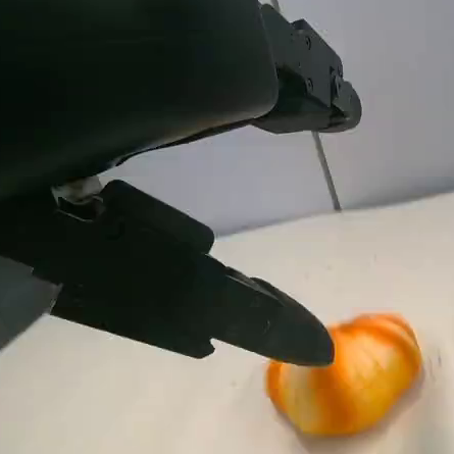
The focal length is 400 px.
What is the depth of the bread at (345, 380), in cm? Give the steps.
Real span ≈ 9.9 cm
Opposite edges: (284, 416), (416, 339)
Span in the image = √((416 − 284)² + (416 − 339)²) = 153 px
Distance = focal length × real span ÷ span in the image = 400 × 9.9 ÷ 153 = 25.9 cm
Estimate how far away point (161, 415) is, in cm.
31.8
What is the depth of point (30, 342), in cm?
53.1
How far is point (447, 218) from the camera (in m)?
0.483
